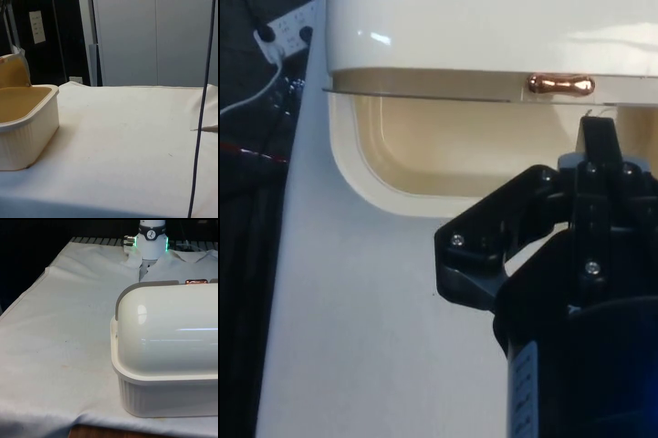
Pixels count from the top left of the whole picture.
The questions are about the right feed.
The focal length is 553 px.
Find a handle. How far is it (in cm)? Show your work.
Position in the image: (559, 86)
Opposite edges: (526, 84), (594, 86)
Size in pixels = √((594 − 526)² + (86 − 84)²) = 68 px
Real size ≈ 4.4 cm
Depth = focal length × real size / size in pixels = 553 × 4.4 / 68 = 35.8 cm
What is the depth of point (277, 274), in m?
0.652
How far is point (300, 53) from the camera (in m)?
1.335
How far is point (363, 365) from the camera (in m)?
0.683
